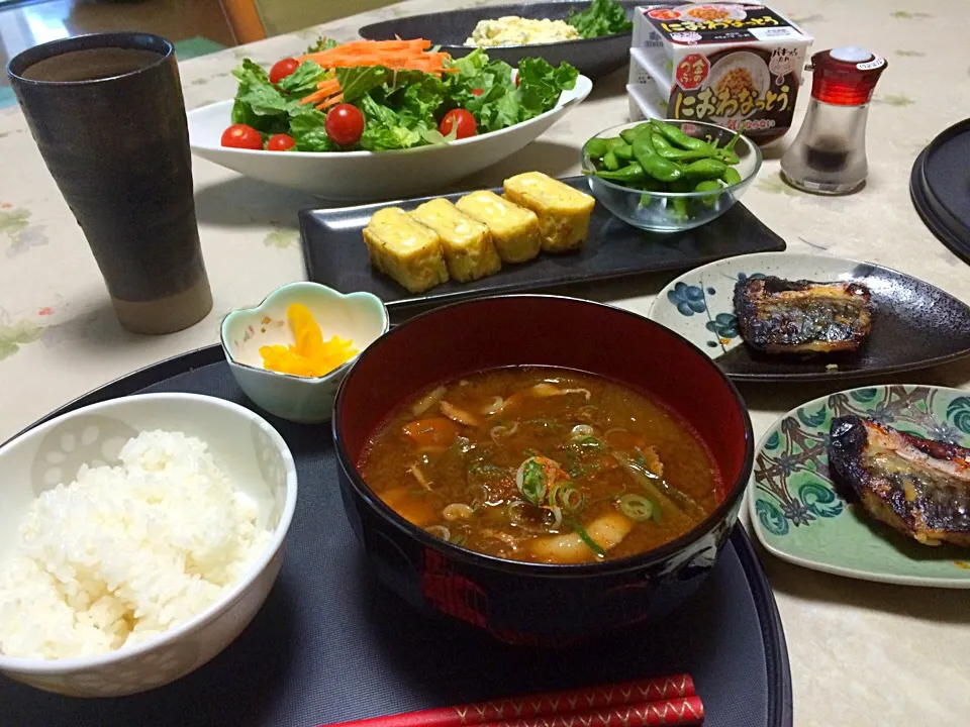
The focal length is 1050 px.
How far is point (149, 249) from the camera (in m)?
0.492
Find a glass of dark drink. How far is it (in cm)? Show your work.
Location: (122, 168)
Endpoints: (78, 38), (177, 329)
Apparent size = sqrt((177 - 78)^2 + (329 - 38)^2) = 307 px
Actual size ≈ 13.6 cm
Depth = focal length * actual size / apparent size = 1050 * 13.6 / 307 = 46.5 cm
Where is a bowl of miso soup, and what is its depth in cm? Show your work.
Location: (540, 464)
Endpoints: (336, 443), (743, 486)
Apparent size = sqrt((743 - 336)^2 + (486 - 443)^2) = 409 px
Actual size ≈ 14.8 cm
Depth = focal length * actual size / apparent size = 1050 * 14.8 / 409 = 38.0 cm
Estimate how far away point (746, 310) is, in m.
0.494
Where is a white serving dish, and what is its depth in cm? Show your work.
Location: (373, 164)
Endpoints: (197, 154), (588, 94)
Apparent size = sqrt((588 - 197)^2 + (154 - 94)^2) = 396 px
Actual size ≈ 23.4 cm
Depth = focal length * actual size / apparent size = 1050 * 23.4 / 396 = 62.0 cm
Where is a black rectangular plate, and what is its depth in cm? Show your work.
Location: (539, 274)
Endpoints: (304, 257), (781, 245)
Apparent size = sqrt((781 - 304)^2 + (257 - 245)^2) = 477 px
Actual size ≈ 25.6 cm
Depth = focal length * actual size / apparent size = 1050 * 25.6 / 477 = 56.4 cm
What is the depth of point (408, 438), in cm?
39.8
